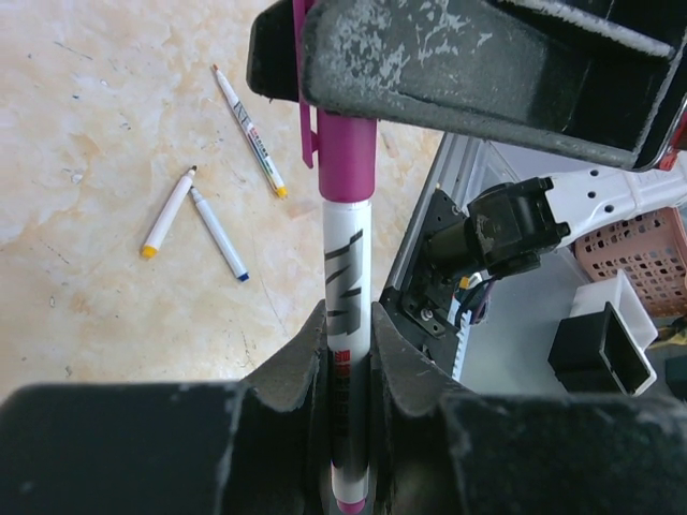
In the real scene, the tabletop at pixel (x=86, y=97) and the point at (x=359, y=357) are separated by 31.2 centimetres, point to point.
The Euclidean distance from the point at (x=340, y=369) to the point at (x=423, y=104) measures 6.2 centimetres.
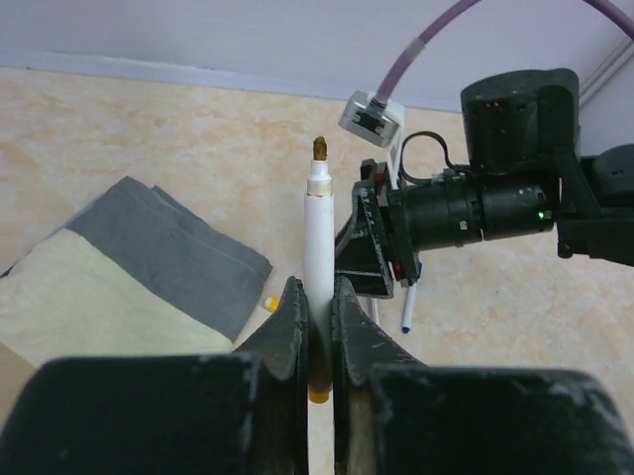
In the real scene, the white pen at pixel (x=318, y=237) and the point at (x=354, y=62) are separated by 64.5 centimetres, point to point.
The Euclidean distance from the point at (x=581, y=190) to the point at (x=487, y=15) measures 55.4 centimetres.
